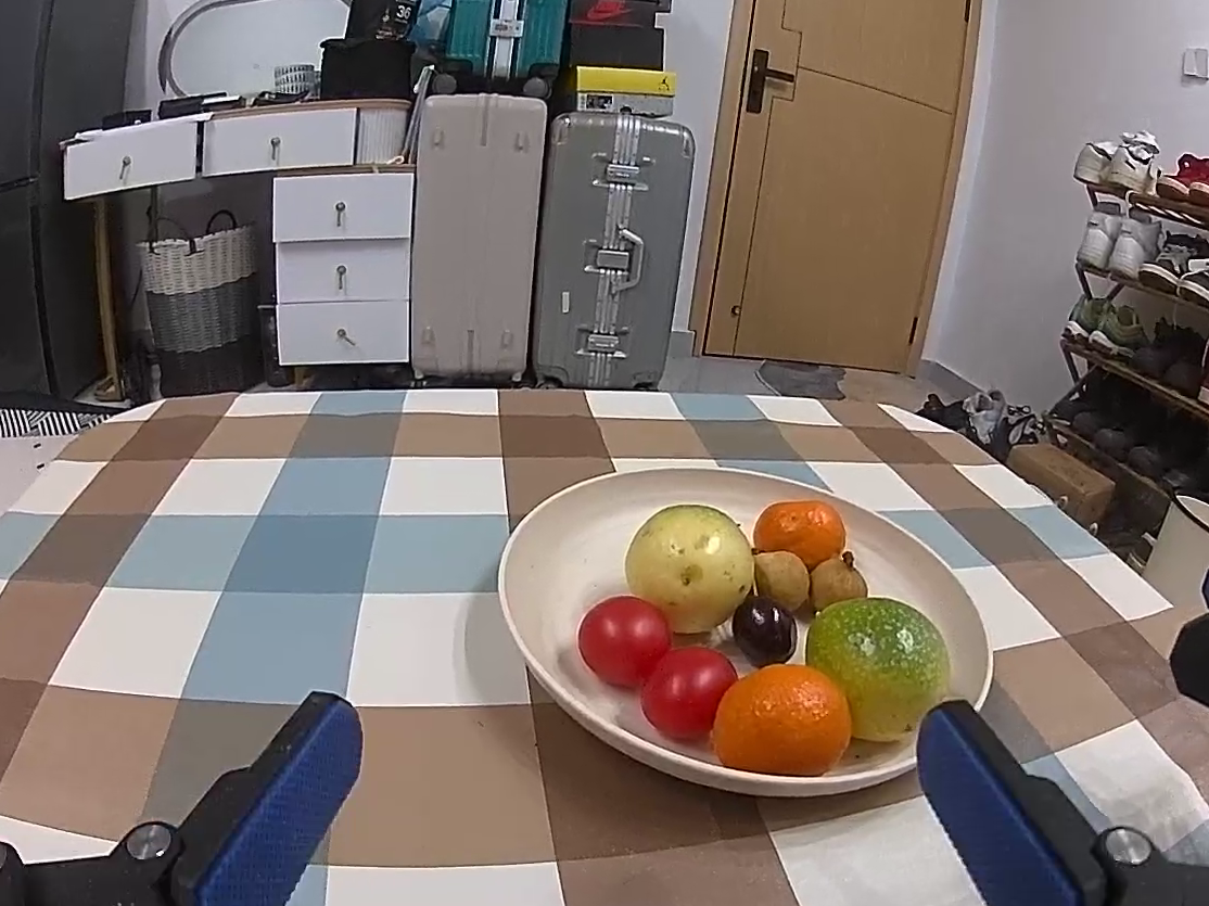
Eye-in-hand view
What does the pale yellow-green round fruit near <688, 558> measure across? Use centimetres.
My estimate is 4.5 cm.

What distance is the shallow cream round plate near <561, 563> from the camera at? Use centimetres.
Estimated at 28.3 cm.

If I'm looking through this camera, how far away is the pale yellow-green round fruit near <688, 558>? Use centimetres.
23.3 cm, roughly.

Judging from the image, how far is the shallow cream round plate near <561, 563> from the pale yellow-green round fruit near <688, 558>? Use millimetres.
The distance is about 71 mm.

